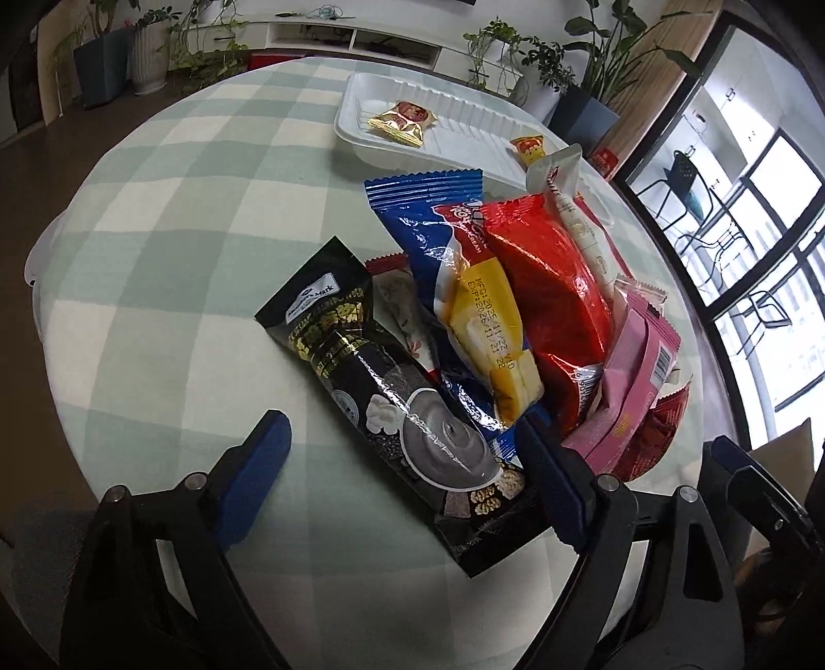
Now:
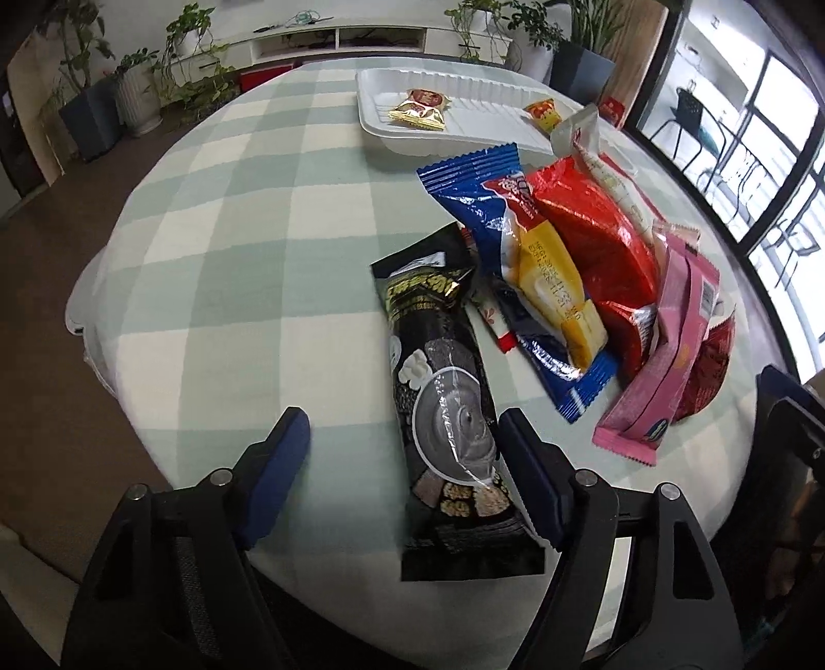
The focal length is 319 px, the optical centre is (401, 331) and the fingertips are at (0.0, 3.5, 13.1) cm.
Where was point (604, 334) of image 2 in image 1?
[539, 387]
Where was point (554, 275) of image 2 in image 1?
[492, 317]
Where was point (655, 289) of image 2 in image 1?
[604, 348]
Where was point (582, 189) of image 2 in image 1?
[544, 230]
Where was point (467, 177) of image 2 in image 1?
[418, 197]
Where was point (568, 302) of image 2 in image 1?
[503, 348]
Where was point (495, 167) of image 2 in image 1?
[453, 192]
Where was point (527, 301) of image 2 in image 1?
[456, 341]
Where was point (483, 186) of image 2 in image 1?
[433, 210]
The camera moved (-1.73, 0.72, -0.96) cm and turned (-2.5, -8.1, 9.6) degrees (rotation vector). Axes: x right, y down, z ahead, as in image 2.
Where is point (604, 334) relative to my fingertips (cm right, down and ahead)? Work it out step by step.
Match in image 1: (539, 387)
Lens distortion: too large to triangulate
Estimated depth ≈ 15.5 cm
Right of the camera ≈ 11.5 cm
Down from the camera ≈ 0.1 cm
Offset = (right, down, depth) - fingertips = (11.5, 0.1, 15.5) - (0.0, 3.5, 13.1) = (11.5, -3.4, 2.4) cm
If I closed now, would that point be between the fingertips? no
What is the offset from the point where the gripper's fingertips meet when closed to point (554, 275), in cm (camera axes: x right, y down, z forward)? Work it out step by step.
Match in image 1: (492, 317)
Lens distortion: too large to triangulate
Estimated depth ≈ 14.8 cm
Right of the camera ≈ 7.8 cm
Down from the camera ≈ -2.9 cm
Offset = (right, down, depth) - fingertips = (7.8, -2.9, 14.8) - (0.0, 3.5, 13.1) = (7.8, -6.4, 1.7) cm
If I closed now, would that point be between the fingertips? no
